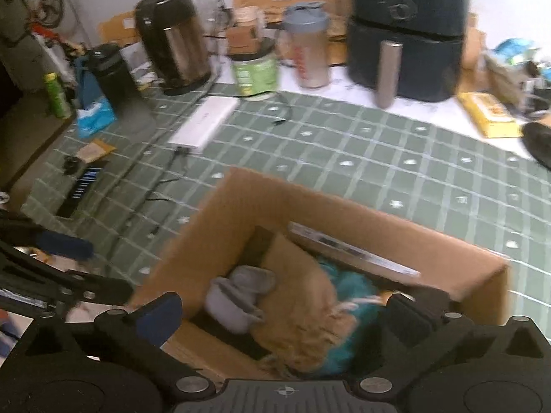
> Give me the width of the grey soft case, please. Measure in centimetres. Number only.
4.7
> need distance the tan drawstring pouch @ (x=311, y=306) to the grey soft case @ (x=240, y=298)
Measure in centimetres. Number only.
7.5
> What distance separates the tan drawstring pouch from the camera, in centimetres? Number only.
25.2
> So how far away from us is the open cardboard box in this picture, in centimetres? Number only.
27.6
